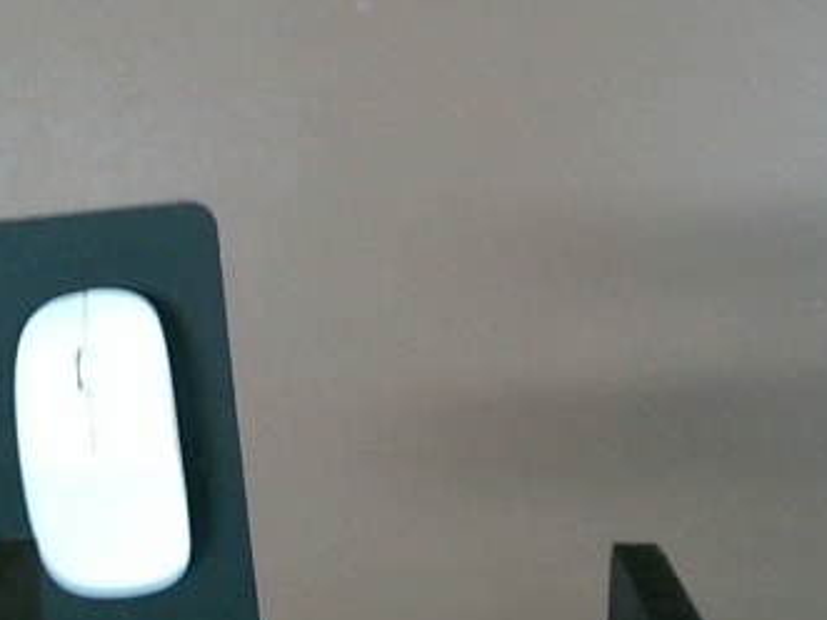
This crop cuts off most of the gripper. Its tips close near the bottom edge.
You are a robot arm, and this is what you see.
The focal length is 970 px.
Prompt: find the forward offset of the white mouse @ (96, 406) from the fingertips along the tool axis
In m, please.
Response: 0.191

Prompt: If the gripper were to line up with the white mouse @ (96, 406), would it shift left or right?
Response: left

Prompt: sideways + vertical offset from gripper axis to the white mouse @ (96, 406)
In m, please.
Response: left: 0.097, down: 0.020

